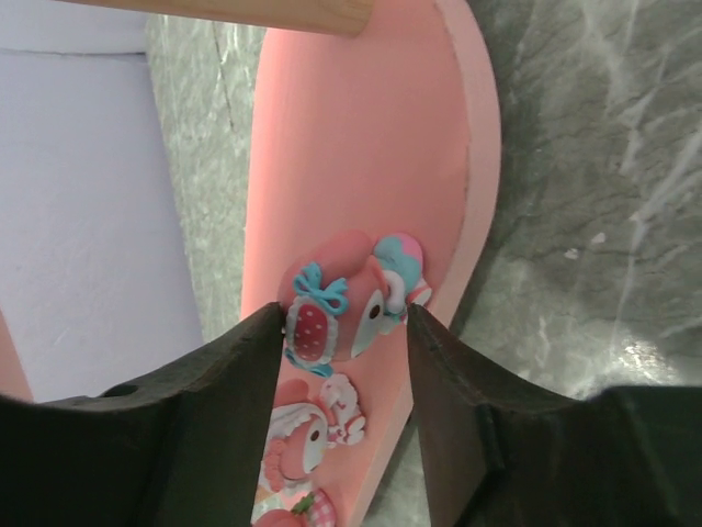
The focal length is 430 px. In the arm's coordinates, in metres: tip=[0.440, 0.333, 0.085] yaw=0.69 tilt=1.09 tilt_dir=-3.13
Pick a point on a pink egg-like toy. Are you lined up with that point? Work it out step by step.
Pink egg-like toy: pixel (349, 302)
Where the gripper would land, going straight down: (344, 314)
Gap right in the picture ≈ 0.011 m
Gap up in the picture ≈ 0.009 m
Picture right, in the arm's axes = (cos(yaw), sin(yaw)) = (cos(0.69), sin(0.69)) = (0.771, 0.637)
Picture up, in the arm's axes = (-sin(yaw), cos(yaw)) = (-0.637, 0.771)
Move = gap right · picture right + gap up · picture up = 0.011 · (0.771, 0.637) + 0.009 · (-0.637, 0.771) = (0.003, 0.014) m
Goal = tip + move = (0.440, 0.333) + (0.003, 0.014) = (0.443, 0.347) m
Length of the move = √(0.003² + 0.014²) = 0.014 m
Lined up (within 0.02 m)? 0.014 < 0.02, so yes
